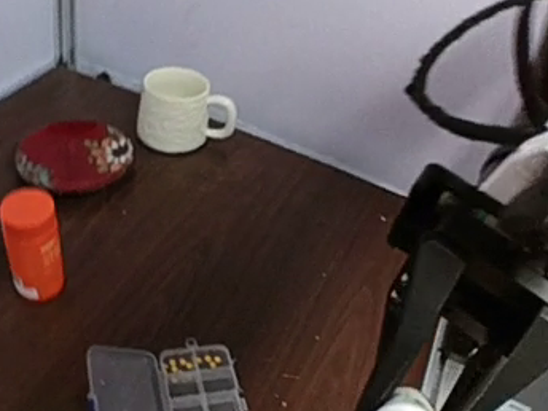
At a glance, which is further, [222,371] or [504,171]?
[222,371]

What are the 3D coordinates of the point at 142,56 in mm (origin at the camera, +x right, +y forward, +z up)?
(-221, 875, 257)

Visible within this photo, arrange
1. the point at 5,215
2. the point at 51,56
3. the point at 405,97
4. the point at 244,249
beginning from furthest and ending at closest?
the point at 51,56, the point at 405,97, the point at 244,249, the point at 5,215

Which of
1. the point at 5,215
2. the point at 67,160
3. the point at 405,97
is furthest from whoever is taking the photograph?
the point at 405,97

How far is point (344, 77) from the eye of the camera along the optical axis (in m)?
0.754

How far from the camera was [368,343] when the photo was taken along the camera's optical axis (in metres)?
0.544

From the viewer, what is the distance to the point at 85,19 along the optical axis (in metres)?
0.878

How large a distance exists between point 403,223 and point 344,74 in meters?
0.545

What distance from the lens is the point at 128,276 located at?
546 millimetres

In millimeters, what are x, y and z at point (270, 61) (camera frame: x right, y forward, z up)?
(-4, 790, 217)

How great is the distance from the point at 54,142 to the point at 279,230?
0.323 m

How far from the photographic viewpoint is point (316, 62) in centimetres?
76.0

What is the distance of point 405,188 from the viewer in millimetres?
814

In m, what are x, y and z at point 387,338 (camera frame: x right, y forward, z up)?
(0.044, 0.197, -0.050)

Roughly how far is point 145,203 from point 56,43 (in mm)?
446

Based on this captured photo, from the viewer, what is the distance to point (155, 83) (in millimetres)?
719

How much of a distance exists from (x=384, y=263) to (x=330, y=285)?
88 mm

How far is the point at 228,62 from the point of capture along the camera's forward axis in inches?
32.12

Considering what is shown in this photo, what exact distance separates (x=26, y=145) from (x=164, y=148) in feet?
0.616

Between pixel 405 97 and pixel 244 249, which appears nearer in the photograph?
pixel 244 249

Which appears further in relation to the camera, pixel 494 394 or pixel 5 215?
pixel 5 215

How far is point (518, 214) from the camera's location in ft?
0.501

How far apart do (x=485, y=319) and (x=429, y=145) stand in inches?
22.16
